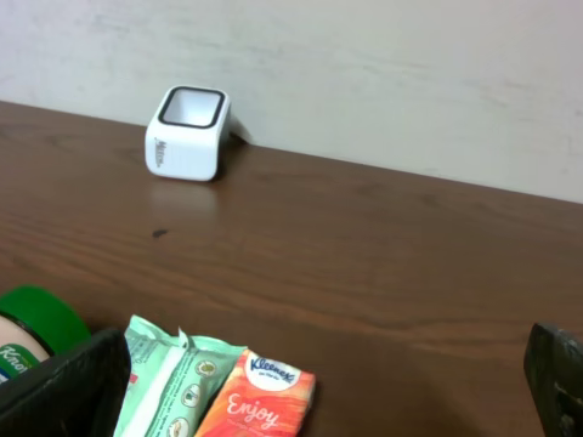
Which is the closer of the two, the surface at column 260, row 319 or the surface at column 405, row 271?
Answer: The surface at column 260, row 319.
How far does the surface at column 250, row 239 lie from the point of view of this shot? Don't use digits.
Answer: Forty-one centimetres.
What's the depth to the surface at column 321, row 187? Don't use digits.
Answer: Fifty-two centimetres.
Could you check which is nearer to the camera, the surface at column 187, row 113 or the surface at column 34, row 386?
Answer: The surface at column 34, row 386.
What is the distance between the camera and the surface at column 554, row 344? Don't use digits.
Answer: Eight centimetres.
